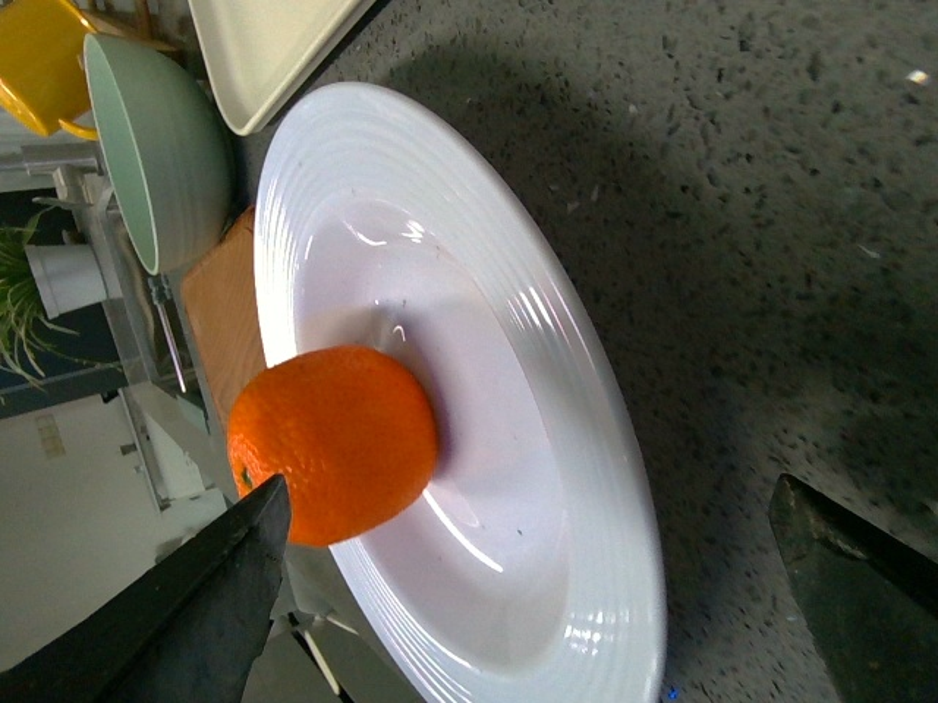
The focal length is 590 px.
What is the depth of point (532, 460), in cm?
17.2
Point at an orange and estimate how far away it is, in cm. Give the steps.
Location: (337, 418)
Edge pixels: (234, 476), (432, 410)
Apparent size = √((432 - 234)² + (476 - 410)²) = 209 px
Real size ≈ 7.1 cm
Depth = focal length · real size / apparent size = 590 · 7.1 / 209 = 20.0 cm
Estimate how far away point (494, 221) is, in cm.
11.2
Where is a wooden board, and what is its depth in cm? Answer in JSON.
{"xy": [220, 300], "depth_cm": 41.5}
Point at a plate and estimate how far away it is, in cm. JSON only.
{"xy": [513, 586], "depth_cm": 19.1}
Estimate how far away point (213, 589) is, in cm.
7.6
